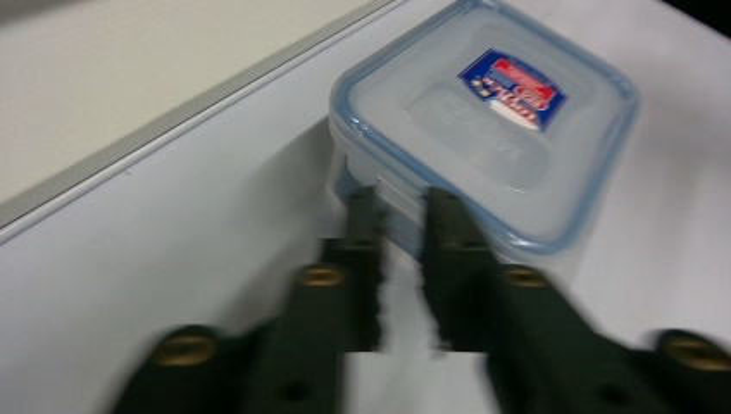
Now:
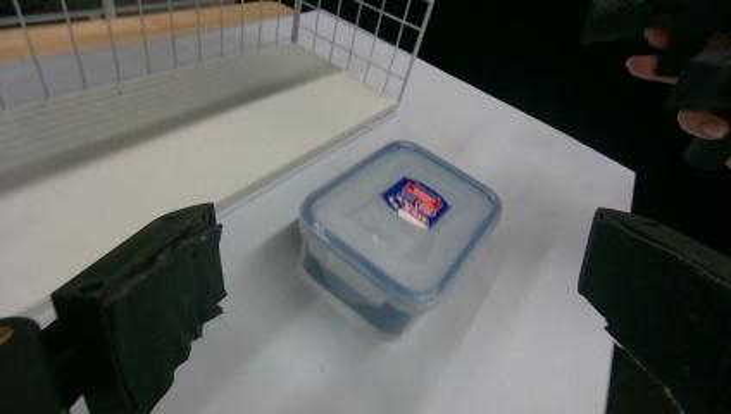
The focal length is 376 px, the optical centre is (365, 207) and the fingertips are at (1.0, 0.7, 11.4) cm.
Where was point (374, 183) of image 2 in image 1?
[445, 59]
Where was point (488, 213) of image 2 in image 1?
[624, 108]
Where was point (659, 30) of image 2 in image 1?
out of view
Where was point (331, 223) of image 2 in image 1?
[383, 119]
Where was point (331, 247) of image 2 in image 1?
[384, 157]
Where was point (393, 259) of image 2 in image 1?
[487, 180]
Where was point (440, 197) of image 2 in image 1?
[550, 81]
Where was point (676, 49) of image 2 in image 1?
out of view
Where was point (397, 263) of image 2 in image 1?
[494, 185]
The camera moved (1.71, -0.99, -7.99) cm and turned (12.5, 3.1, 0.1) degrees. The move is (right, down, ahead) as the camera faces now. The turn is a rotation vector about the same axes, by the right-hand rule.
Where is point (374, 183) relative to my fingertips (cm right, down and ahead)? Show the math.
Match in image 1: (445, 59)
Lens distortion: small
Without the rotation = (445, 59) rotated by (-12.5, -3.1, -0.1) degrees = (420, 148)
Shift in x = 420 - 374 = 46 px
Pixels from centre = 420 - 365 = 55 px
Depth = (focal length · move right - pixels from centre · move ahead) / shift = (376 · 1.71 - 55 · (-7.99)) / 46 = (642.96 - (-439.45)) / 46 = 1082.41 / 46 = 23.5 cm
Right of the camera = (x - centre x) · depth / focal length = (374 - 365) · 23.5 / 376 = 0.6 cm
Down from the camera = (y - centre y) · depth / focal length = (183 - 207) · 23.5 / 376 = -1.5 cm
Offset = (right, down, depth) - fingertips = (0.6, -1.5, 23.5) - (1.0, 0.7, 11.4) = (-0.4, -2.2, 12.1) cm
Between the fingers? no
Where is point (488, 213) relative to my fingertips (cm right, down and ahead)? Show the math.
Match in image 1: (624, 108)
Lens distortion: small
Without the rotation = (624, 108) rotated by (-12.5, -3.1, -0.1) degrees = (587, 194)
Shift in x = 587 - 488 = 99 px
Pixels from centre = 587 - 365 = 222 px
Depth = (focal length · move right - pixels from centre · move ahead) / shift = (376 · 1.71 - 222 · (-7.99)) / 99 = (642.96 - (-1773.78)) / 99 = 2416.74 / 99 = 24.4 cm
Right of the camera = (x - centre x) · depth / focal length = (488 - 365) · 24.4 / 376 = 8.0 cm
Down from the camera = (y - centre y) · depth / focal length = (213 - 207) · 24.4 / 376 = 0.4 cm
Offset = (right, down, depth) - fingertips = (8.0, 0.4, 24.4) - (1.0, 0.7, 11.4) = (7.0, -0.3, 13.0) cm
Between the fingers? no
